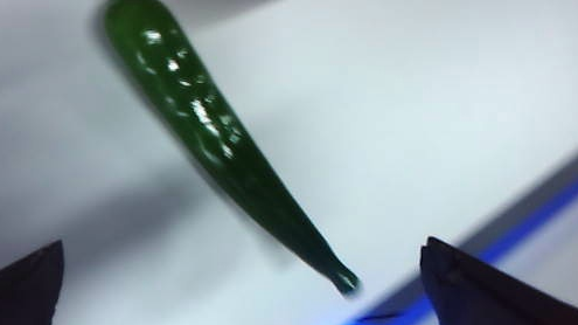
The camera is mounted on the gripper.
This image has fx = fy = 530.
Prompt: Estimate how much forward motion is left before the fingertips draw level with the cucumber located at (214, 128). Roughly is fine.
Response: 105mm

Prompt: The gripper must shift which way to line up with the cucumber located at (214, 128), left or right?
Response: Left

